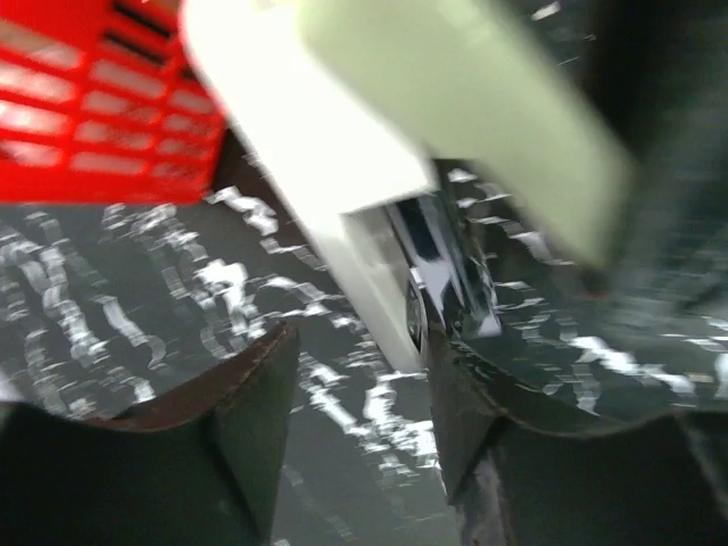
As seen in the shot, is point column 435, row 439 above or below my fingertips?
below
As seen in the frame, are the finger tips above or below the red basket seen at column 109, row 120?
below
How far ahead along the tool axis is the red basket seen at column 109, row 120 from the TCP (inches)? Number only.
4.7
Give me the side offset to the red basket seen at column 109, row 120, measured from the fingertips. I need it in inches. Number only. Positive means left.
+5.0
